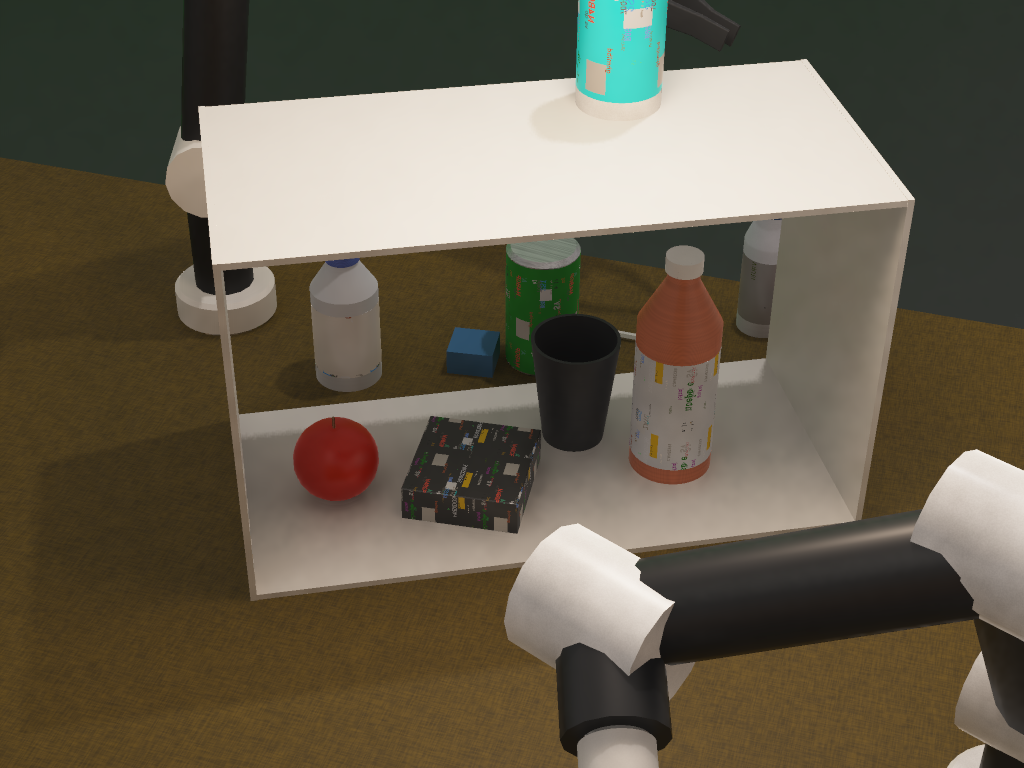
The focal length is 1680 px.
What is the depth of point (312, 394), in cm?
150.2
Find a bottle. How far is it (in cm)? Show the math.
Pixel: (676, 374)
Edges: (634, 361), (718, 367)
Apparent size = sqrt((718 - 634)**2 + (367 - 361)**2) = 84 px
Physical size ~ 6.8 cm
Depth = focal length * physical size / apparent size = 1680 * 6.8 / 84 = 136.0 cm
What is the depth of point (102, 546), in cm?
133.5
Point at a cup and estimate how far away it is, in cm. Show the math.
Pixel: (574, 384)
Edges: (576, 314), (576, 451)
Apparent size = 451 - 314 = 137 px
Physical size ~ 11.6 cm
Depth = focal length * physical size / apparent size = 1680 * 11.6 / 137 = 142.2 cm
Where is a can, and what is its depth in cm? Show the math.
Pixel: (538, 292)
Edges: (506, 306), (578, 307)
Apparent size = sqrt((578 - 506)**2 + (307 - 306)**2) = 72 px
Physical size ~ 6.4 cm
Depth = focal length * physical size / apparent size = 1680 * 6.4 / 72 = 149.3 cm
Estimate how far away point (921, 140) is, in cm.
327.5
